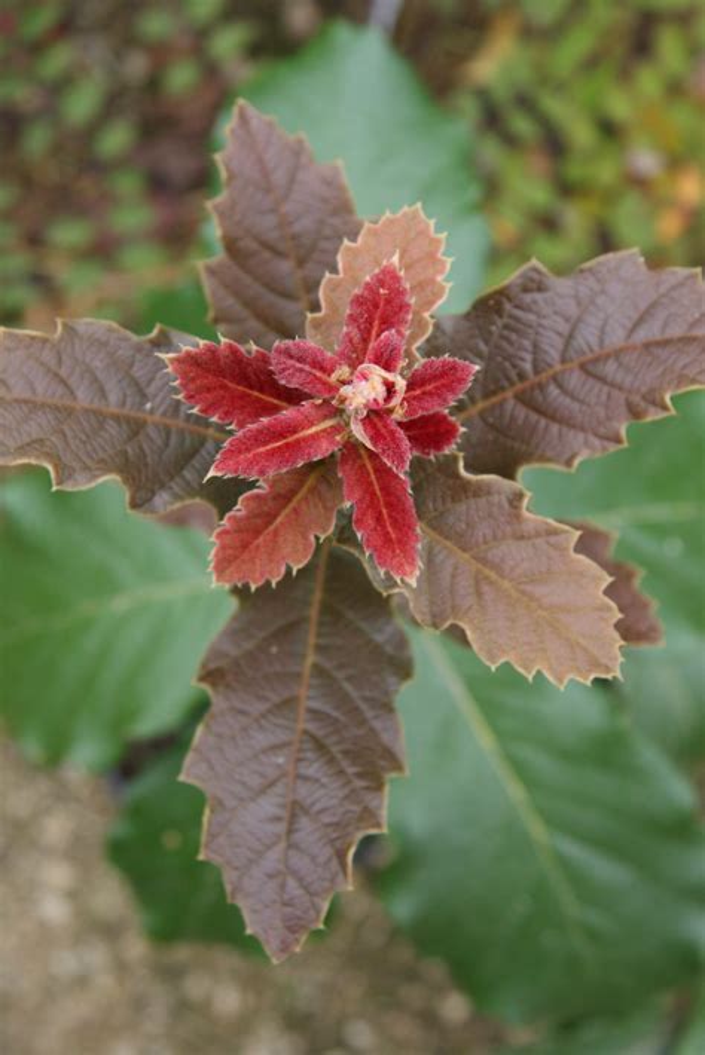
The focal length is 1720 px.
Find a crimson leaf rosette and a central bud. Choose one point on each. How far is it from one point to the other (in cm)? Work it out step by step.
Crimson leaf rosette: at (326, 433), depth ≈ 44.8 cm
Central bud: at (371, 391), depth ≈ 43.8 cm
Offset across the image ≈ 1.5 cm
Depth offset = 44.8 − 43.8 = 1.0 cm
Total distance = √(offset across the image² + depth offset²) = √(1.5² + 1.0²) = 1.8 cm
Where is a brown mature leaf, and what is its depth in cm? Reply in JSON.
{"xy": [299, 742], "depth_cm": 48.7}
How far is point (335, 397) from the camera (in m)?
0.449
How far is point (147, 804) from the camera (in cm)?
72.6
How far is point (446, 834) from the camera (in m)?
0.690
